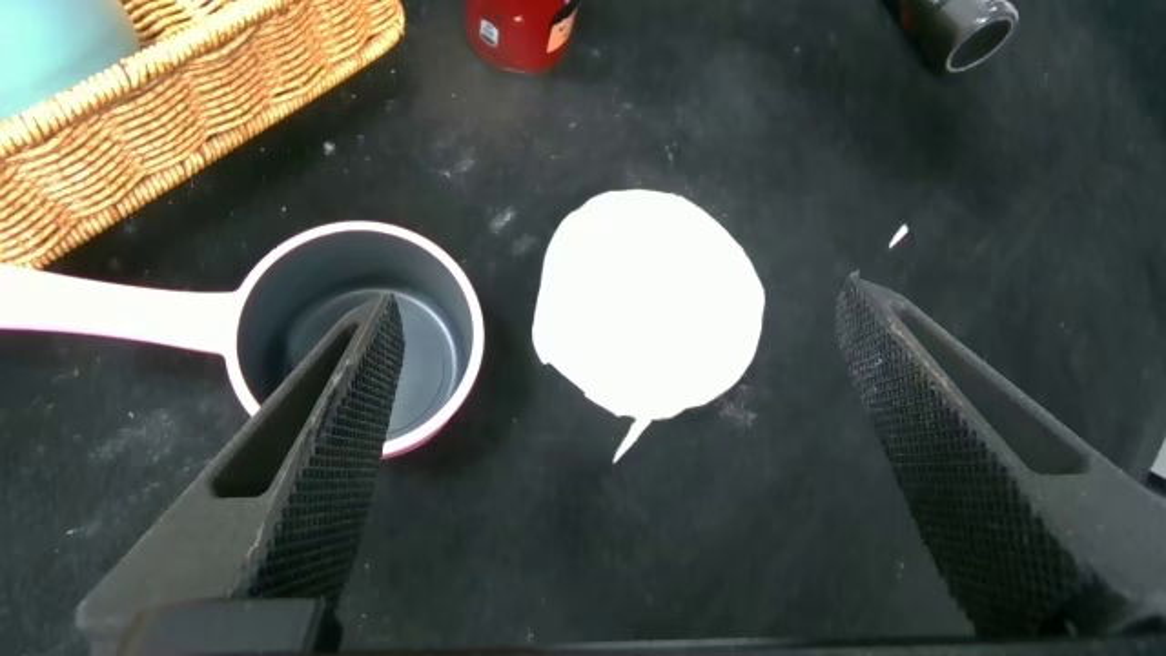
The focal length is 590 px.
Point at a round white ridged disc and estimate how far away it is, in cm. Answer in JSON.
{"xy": [649, 303], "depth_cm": 26.0}
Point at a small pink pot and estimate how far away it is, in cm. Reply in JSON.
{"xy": [430, 350], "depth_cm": 26.4}
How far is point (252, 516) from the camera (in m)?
0.067
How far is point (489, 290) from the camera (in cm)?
28.0
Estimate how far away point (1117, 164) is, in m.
0.412
